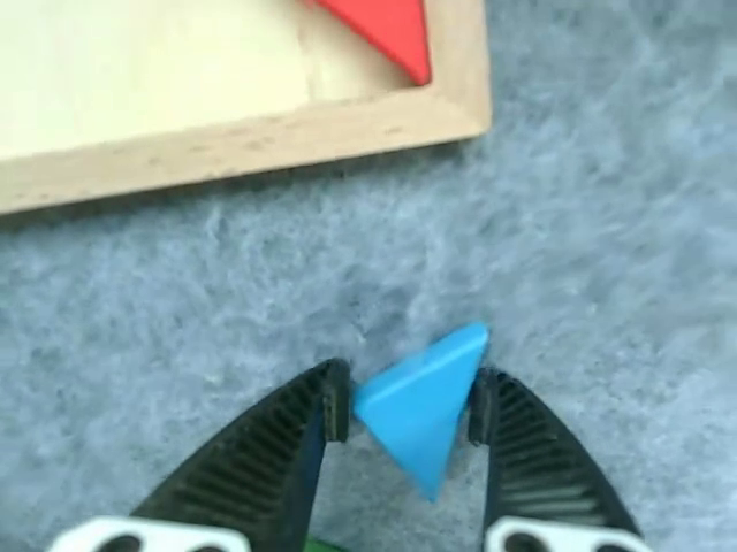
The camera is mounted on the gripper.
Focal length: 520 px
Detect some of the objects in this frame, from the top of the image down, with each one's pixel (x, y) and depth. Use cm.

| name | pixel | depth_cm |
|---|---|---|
| red triangle block | [397, 29] | 8.3 |
| wooden tray | [99, 98] | 9.5 |

